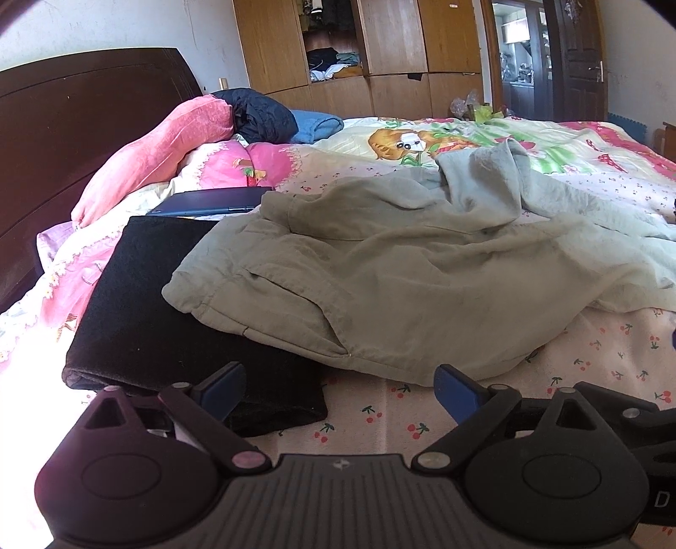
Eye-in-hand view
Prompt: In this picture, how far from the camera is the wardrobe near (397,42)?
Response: 1.556 metres

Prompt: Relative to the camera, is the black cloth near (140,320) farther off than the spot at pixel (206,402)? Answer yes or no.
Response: Yes

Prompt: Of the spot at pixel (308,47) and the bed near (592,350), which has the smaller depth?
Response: The bed near (592,350)

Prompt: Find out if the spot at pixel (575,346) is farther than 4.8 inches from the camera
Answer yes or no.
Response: Yes

